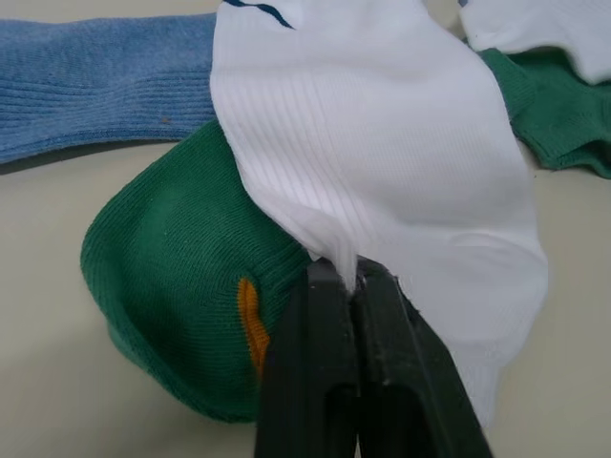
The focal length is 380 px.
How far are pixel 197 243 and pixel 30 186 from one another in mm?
57

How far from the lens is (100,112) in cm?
12.7

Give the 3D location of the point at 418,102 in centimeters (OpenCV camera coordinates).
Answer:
(3.3, -3.6, 11.1)

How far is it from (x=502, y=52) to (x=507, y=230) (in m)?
0.12

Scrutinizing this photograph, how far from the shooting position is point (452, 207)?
0.379 ft

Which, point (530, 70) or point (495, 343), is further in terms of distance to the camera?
point (530, 70)

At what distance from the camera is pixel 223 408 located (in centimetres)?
8.5

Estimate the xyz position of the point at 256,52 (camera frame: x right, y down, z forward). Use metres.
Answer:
(-0.017, -0.061, 0.131)

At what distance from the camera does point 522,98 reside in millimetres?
172

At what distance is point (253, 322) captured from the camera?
9.7cm

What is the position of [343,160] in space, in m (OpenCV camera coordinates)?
(0.010, -0.019, 0.107)

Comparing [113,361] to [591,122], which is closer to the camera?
[113,361]

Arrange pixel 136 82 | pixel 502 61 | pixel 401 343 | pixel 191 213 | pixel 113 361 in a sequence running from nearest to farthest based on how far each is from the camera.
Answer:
pixel 401 343 → pixel 113 361 → pixel 191 213 → pixel 136 82 → pixel 502 61

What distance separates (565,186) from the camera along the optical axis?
0.16 m

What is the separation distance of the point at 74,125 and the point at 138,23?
6.1cm

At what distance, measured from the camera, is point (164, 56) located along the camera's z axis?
5.76 inches

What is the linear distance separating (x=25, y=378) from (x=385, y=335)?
8.2 cm

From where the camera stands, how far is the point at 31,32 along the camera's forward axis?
13.9cm

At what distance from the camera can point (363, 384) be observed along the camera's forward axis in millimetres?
60

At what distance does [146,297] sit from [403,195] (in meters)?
0.08

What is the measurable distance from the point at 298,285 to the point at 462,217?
6.4 cm

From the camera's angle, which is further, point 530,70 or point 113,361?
point 530,70

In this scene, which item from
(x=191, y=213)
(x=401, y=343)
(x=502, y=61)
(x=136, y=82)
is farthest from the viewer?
(x=502, y=61)
